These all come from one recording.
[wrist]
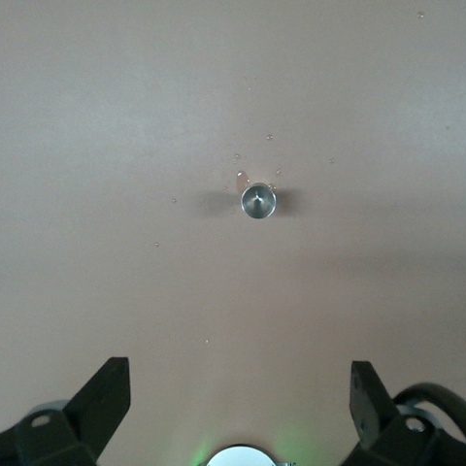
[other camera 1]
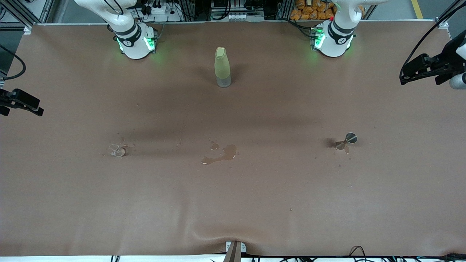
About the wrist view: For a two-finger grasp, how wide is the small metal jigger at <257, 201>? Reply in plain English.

Maybe 0.049 m.

